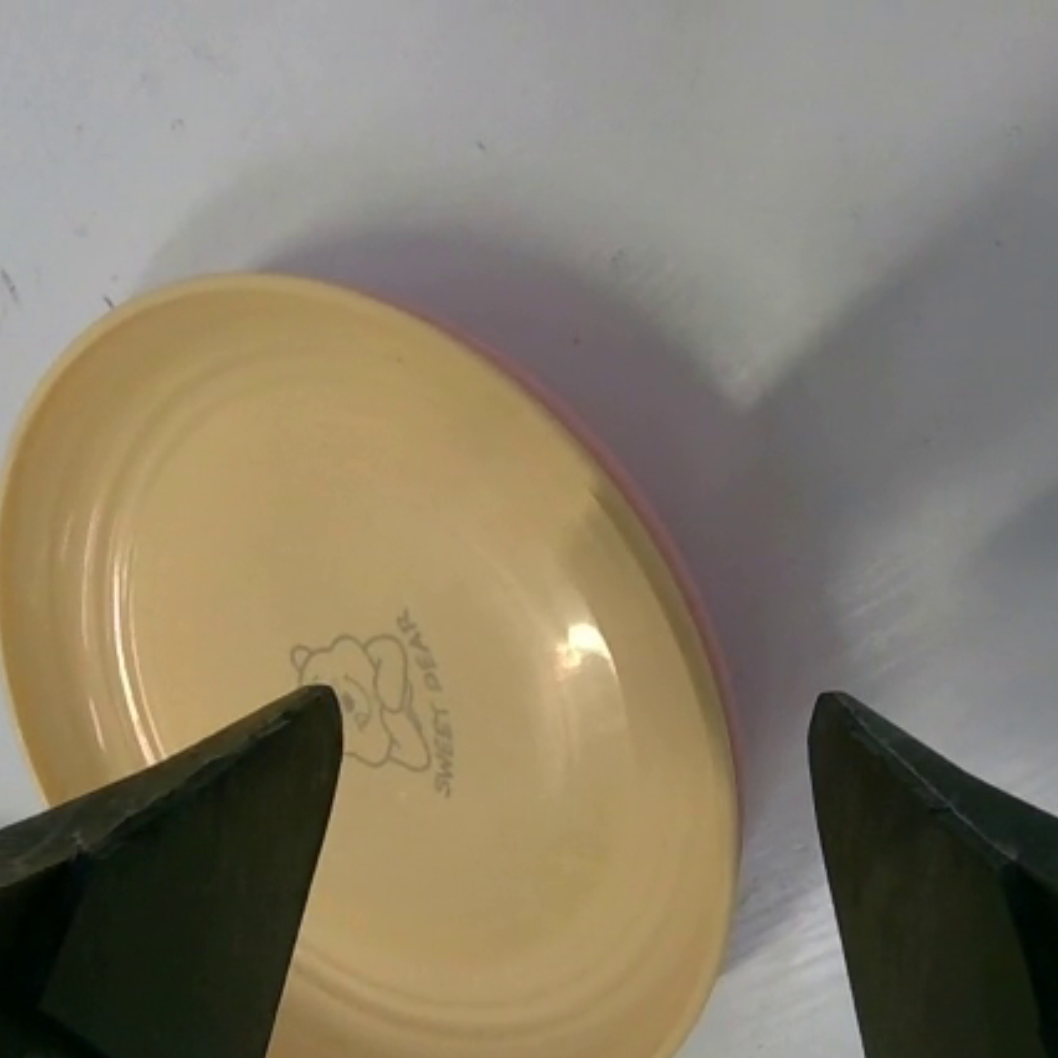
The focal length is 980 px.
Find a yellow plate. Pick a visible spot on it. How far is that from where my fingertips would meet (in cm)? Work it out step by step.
Where the fingertips would meet: pixel (569, 714), depth ≈ 14.9 cm
Yellow plate: pixel (274, 485), depth ≈ 23.0 cm
Forward = object depth − fingertip depth = 23.0 − 14.9 = 8.1 cm
Right of the fingertips ≈ -7.3 cm
Down from the fingertips ≈ -4.4 cm
Distance = √(forward² + right² + down²) = √(8.1² + (-7.3)² + (-4.4)²) = 11.8 cm
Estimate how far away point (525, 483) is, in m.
0.20
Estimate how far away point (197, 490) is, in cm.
23.9
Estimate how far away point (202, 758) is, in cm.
11.1
